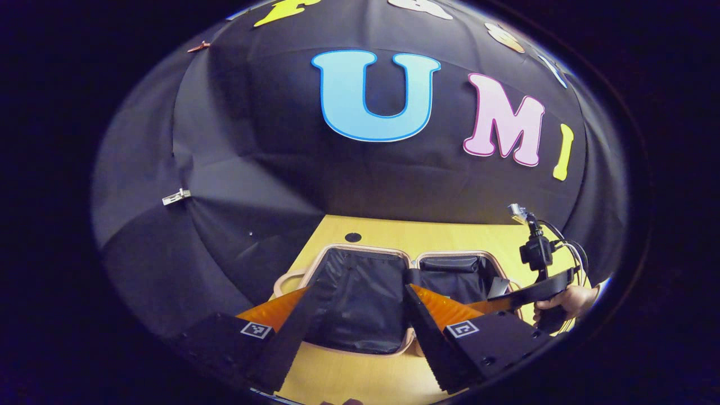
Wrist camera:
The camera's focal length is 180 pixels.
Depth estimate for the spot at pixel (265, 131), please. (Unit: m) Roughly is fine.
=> 0.46 m.
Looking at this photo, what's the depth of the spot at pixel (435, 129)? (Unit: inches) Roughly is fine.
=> 17 in.
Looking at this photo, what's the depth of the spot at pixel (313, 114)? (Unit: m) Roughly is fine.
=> 0.43 m.
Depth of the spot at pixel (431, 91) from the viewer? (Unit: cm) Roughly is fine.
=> 36 cm.
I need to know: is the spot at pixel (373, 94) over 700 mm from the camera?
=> No.
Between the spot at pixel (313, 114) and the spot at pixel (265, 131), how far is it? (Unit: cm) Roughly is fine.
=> 17 cm.
